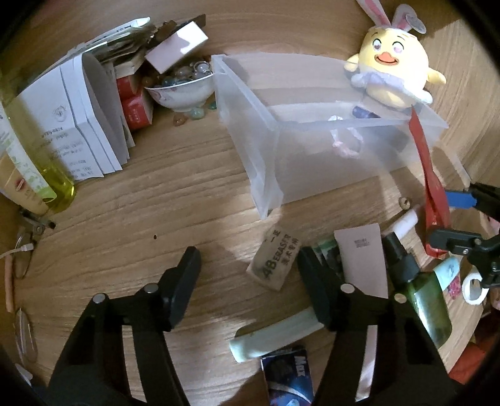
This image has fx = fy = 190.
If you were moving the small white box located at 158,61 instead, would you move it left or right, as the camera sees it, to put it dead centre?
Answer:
Right
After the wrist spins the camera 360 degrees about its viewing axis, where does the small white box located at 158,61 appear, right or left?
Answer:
Left
